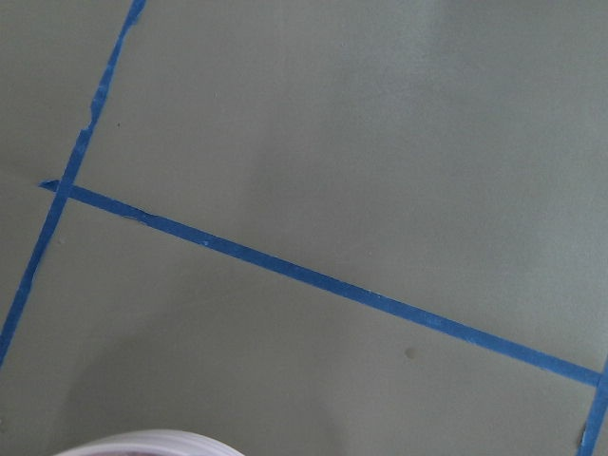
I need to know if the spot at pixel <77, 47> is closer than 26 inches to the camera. yes
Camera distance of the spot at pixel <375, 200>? roughly 309 millimetres
